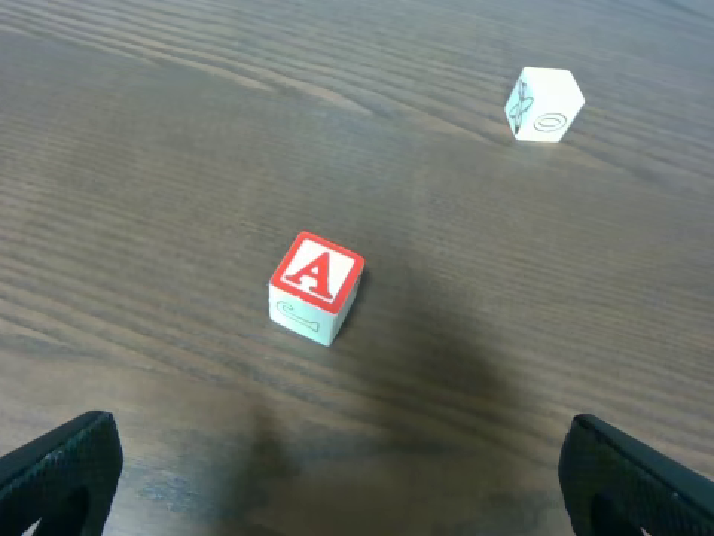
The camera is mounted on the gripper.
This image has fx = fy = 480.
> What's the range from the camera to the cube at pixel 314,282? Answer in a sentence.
The camera sees the cube at pixel 314,282 at a depth of 187mm.
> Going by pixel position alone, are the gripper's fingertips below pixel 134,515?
No.
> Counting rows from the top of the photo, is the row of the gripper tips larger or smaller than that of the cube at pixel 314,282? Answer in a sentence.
The row number is larger for the gripper tips.
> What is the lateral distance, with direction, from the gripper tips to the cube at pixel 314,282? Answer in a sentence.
The lateral shift required before the jaws line up with the cube at pixel 314,282 is 8mm to the left.
